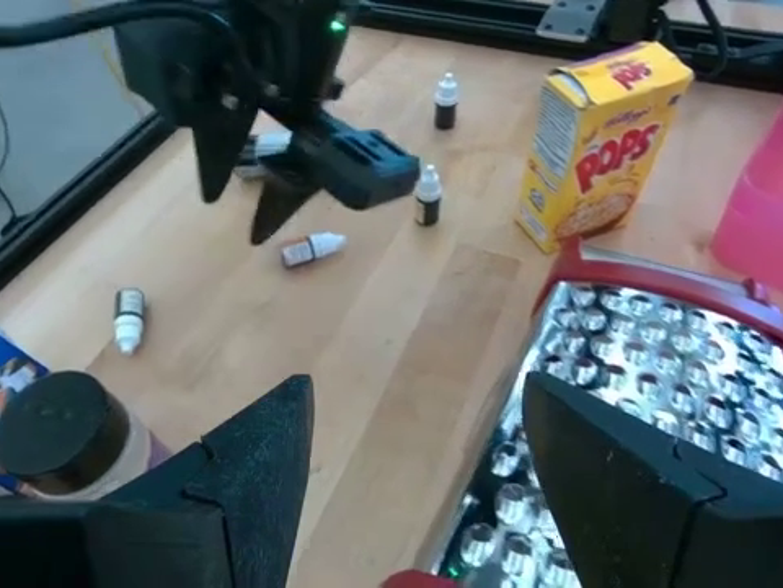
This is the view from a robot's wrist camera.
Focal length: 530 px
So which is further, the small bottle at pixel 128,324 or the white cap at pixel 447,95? the white cap
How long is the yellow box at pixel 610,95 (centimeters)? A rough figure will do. about 13cm
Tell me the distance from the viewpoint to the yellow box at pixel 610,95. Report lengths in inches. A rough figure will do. about 11in
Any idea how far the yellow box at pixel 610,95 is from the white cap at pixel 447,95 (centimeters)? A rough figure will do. about 19cm
